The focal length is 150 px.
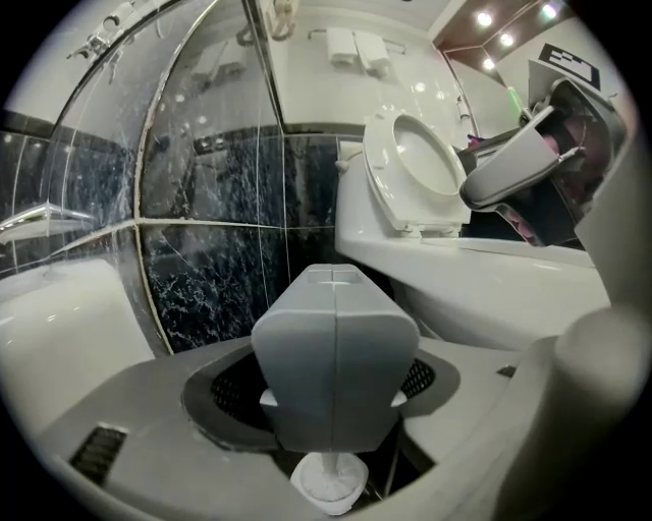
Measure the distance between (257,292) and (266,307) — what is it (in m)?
0.061

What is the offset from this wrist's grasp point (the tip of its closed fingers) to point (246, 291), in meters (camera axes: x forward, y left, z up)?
(0.099, 0.122, 0.005)

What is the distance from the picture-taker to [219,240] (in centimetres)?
14.9

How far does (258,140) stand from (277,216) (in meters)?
0.235

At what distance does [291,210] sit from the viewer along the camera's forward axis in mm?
600

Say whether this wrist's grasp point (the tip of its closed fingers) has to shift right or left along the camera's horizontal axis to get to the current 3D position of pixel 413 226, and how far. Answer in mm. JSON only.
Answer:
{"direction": "right", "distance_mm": 206}

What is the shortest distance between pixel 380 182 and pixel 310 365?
377 millimetres

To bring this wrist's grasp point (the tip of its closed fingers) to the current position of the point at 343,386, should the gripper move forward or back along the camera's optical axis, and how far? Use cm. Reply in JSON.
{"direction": "back", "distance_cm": 5.3}

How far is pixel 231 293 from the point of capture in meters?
0.169

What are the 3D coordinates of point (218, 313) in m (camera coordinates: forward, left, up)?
(0.136, 0.109, -0.057)

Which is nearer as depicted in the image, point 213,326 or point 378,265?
point 213,326

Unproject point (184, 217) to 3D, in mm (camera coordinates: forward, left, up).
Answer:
(95, 110, 33)

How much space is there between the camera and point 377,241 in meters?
0.270

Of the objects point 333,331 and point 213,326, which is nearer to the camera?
point 333,331

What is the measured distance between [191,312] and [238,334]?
91mm

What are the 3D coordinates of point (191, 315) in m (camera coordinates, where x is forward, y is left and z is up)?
(0.097, 0.106, -0.046)

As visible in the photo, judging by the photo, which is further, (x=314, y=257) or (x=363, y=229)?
(x=314, y=257)

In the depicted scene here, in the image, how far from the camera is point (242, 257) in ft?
0.681

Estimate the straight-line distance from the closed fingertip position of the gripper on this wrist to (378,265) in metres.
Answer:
0.172

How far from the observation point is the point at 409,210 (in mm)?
326

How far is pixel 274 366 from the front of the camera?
54 millimetres

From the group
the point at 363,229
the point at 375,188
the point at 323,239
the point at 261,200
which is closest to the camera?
the point at 261,200

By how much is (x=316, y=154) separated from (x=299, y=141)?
0.304 feet

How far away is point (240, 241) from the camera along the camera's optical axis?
203mm

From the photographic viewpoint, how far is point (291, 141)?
1.791ft

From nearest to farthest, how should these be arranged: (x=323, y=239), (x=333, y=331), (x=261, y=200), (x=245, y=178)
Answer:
(x=333, y=331), (x=245, y=178), (x=261, y=200), (x=323, y=239)

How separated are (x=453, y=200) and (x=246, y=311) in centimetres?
51.1
